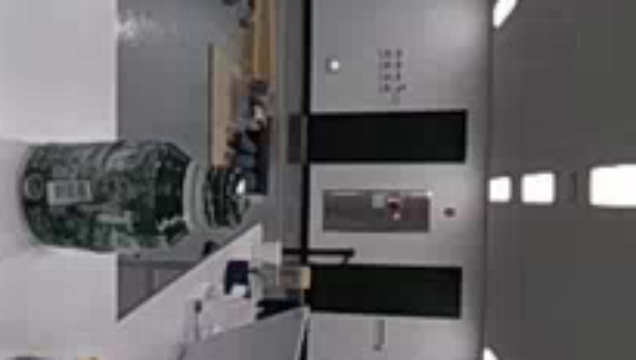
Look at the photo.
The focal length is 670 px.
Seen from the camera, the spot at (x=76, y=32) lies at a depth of 47 centimetres.
